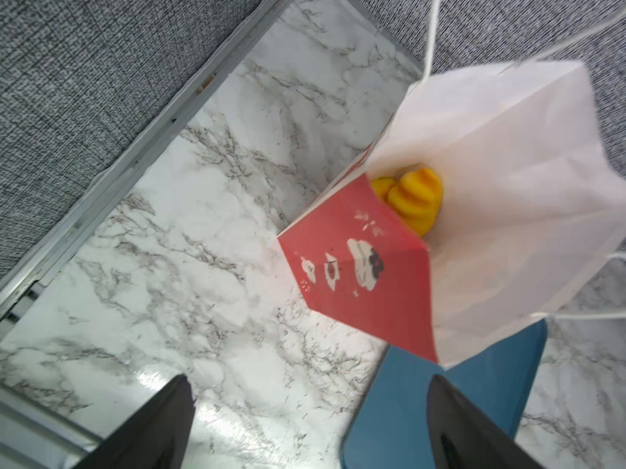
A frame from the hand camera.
**Question:** How much more distant from the viewpoint is pixel 309,32 than pixel 274,237?
1) 12.1 cm 2) 5.9 cm
**Answer:** 2)

**Question:** how far away is pixel 408,19 from the camera in this shot
1) 47.7 cm 2) 22.4 cm 3) 101.6 cm
**Answer:** 1)

**Question:** Pixel 61,36 and pixel 218,195: how much farther off is the second one?
1) 6.3 cm 2) 13.6 cm
**Answer:** 2)

**Question:** Is pixel 605,438 at a shallower depth than pixel 356,309?
1) Yes 2) No
**Answer:** 2)

